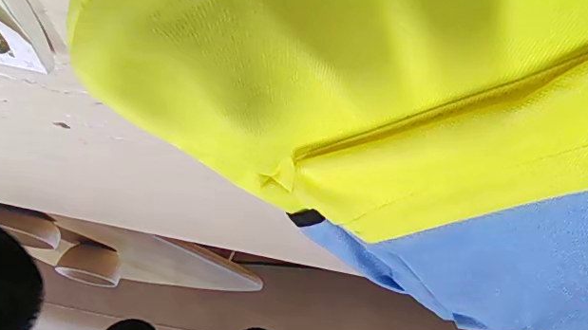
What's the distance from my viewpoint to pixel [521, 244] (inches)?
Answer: 9.4
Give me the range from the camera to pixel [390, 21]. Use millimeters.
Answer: 175
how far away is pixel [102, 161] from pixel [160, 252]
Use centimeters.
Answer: 27.8
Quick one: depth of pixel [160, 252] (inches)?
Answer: 29.7
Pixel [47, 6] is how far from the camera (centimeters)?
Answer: 31.0
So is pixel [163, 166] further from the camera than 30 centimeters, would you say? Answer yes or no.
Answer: Yes.
